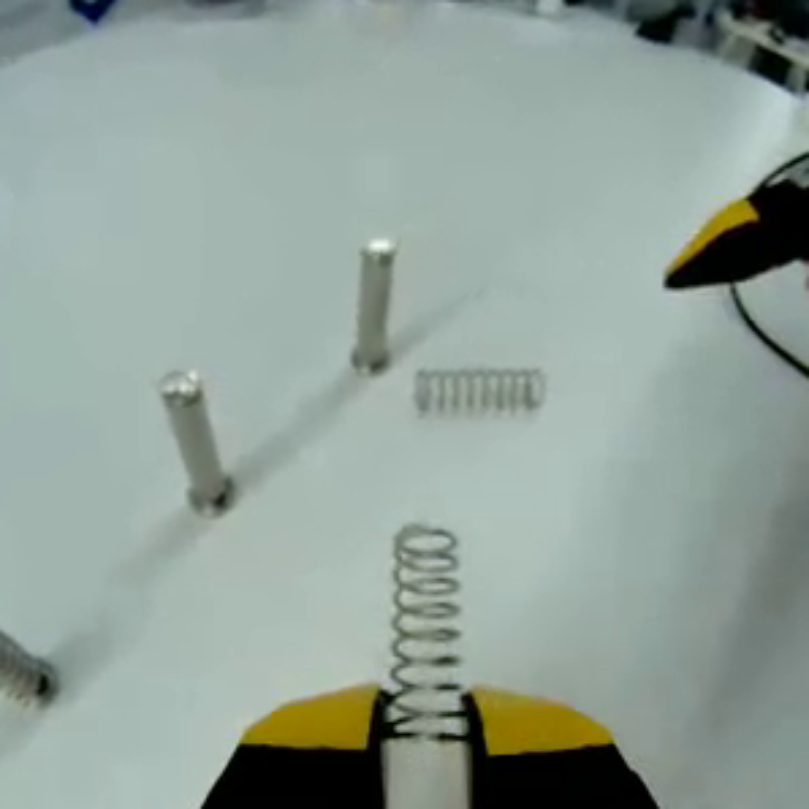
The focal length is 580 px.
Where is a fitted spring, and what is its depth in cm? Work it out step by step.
Pixel: (465, 392)
Opposite edges: (416, 390), (544, 390)
Size in the image = 544 - 416 = 128 px
Real size: about 5.5 cm
Distance = focal length * real size / size in the image = 580 * 5.5 / 128 = 24.9 cm
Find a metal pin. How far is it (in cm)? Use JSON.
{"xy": [180, 392], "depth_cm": 15.1}
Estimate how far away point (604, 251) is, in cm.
33.2
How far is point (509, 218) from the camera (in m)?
0.341
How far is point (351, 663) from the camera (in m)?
0.164
